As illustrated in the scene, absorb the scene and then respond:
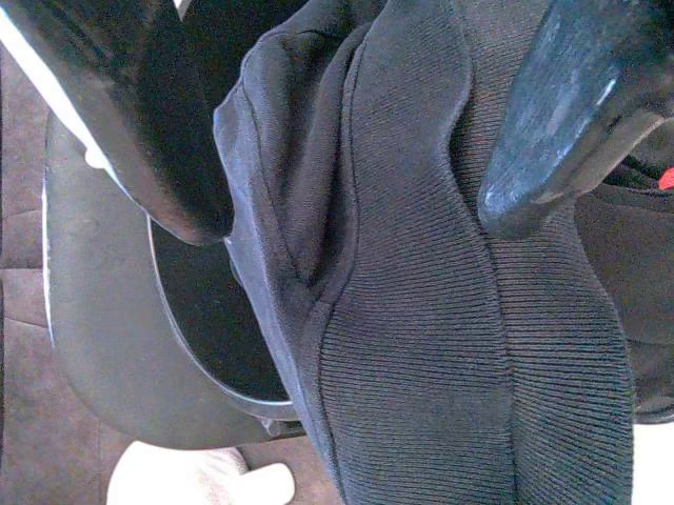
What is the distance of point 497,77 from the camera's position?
0.107 m

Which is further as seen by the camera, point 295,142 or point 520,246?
point 295,142

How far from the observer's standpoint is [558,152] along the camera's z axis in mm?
67

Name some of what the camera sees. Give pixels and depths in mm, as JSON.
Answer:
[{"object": "dark ribbed garment", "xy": [452, 348], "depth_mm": 101}]

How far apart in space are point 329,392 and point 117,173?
70 millimetres

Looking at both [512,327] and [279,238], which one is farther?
[279,238]

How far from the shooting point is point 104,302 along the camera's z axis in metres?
0.364

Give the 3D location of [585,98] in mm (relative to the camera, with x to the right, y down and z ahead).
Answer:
(36, -23, 60)

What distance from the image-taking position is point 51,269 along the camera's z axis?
36.9cm

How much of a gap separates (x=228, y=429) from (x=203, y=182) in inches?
13.45

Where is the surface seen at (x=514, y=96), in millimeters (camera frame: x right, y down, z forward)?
(33, -30, 77)

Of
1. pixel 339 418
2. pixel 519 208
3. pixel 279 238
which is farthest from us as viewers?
pixel 279 238

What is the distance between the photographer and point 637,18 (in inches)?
2.17

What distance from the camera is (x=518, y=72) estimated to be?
7.6 centimetres

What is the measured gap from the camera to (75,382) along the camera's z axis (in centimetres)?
36.0

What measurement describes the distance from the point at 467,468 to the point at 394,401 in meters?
0.022

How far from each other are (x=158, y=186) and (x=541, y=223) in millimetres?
75

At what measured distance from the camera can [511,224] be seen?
0.286 ft
